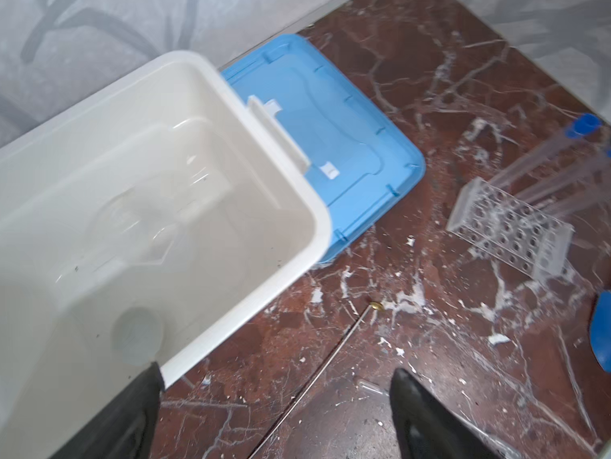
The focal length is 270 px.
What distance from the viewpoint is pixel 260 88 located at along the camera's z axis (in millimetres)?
453

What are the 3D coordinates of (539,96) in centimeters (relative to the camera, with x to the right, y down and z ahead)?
(39.9, -21.5, 51.8)

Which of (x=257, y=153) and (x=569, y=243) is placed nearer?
(x=257, y=153)

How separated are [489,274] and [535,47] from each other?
1.561ft

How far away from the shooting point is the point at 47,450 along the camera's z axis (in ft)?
0.662

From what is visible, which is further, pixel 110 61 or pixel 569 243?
pixel 569 243

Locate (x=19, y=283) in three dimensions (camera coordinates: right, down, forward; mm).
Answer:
(-333, 59, 275)

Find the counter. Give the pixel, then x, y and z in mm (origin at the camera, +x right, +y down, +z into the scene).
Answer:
(433, 344), at (165, 142, 376)

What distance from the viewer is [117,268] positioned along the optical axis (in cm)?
34.5

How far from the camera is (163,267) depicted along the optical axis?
0.353 m

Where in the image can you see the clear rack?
[512, 228]

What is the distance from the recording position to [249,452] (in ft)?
1.028

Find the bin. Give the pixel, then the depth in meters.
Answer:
(245, 307), 0.194 meters

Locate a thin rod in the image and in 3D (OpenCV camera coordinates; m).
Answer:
(332, 357), at (0.032, 0.153, 0.351)

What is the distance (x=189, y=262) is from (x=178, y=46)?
32.1 cm

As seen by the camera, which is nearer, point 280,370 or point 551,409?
point 280,370

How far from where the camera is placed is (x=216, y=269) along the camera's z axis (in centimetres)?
36.2

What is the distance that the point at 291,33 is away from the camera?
513 millimetres

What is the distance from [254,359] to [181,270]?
148 mm

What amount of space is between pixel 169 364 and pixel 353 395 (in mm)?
251

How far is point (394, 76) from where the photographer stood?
0.498 m
